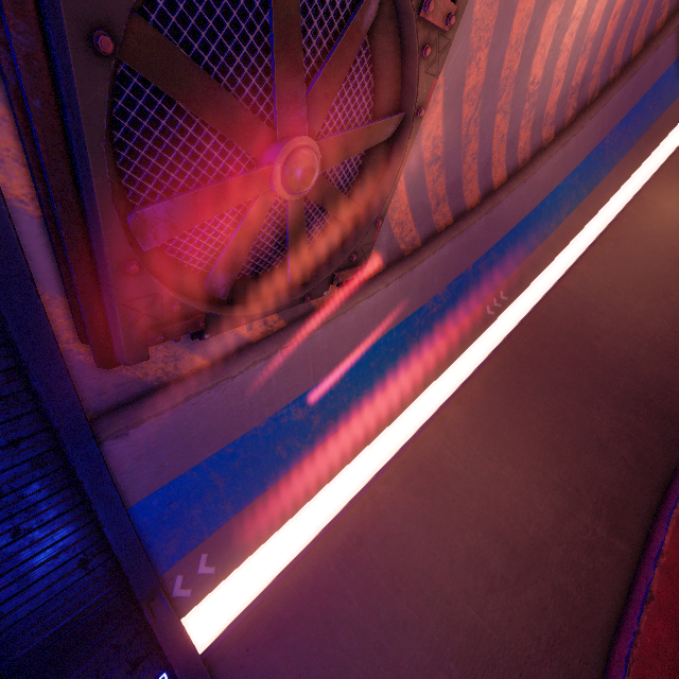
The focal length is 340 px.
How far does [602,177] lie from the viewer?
16203 millimetres

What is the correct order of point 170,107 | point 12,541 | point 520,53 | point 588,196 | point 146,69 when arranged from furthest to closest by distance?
point 588,196
point 520,53
point 12,541
point 170,107
point 146,69

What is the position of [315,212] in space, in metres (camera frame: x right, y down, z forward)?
(-0.47, -2.47, 6.62)

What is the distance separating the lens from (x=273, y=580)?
7766 millimetres

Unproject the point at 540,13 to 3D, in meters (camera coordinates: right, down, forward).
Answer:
(5.16, -8.37, 8.71)

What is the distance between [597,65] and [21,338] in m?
20.4

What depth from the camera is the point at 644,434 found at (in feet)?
37.1

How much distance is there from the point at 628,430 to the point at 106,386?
49.0ft

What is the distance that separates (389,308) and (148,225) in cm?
759

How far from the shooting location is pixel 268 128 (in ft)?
14.8

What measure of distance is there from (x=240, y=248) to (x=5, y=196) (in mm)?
2721

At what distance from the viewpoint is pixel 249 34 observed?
12.8 feet

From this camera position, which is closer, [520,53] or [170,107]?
[170,107]

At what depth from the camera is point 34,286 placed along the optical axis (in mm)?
3756

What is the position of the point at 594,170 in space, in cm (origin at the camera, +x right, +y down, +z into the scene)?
(1210, -802, 1609)

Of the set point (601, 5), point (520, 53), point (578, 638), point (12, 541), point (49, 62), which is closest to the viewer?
point (49, 62)

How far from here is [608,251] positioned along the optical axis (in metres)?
15.3

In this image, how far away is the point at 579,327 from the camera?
13609mm

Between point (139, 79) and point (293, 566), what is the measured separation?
9.00m

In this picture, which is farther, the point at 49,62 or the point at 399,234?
the point at 399,234

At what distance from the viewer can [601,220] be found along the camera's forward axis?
16.5m

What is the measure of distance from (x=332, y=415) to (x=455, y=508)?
426 centimetres

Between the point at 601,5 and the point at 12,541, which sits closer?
the point at 12,541
